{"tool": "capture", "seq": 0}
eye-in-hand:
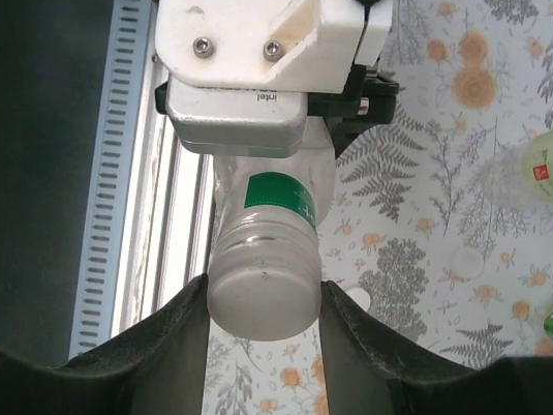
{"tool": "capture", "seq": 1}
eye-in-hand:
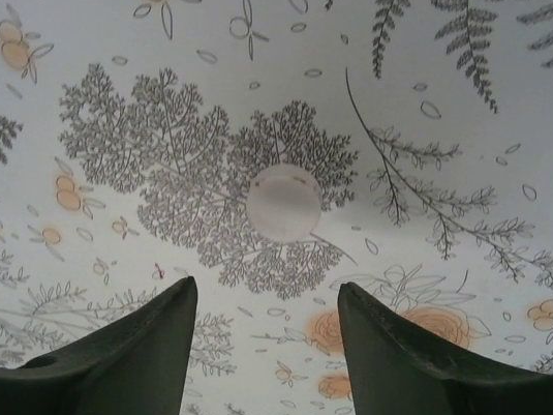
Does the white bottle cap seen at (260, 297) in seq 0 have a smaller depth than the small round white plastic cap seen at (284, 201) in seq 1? yes
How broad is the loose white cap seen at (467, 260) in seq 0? 34 millimetres
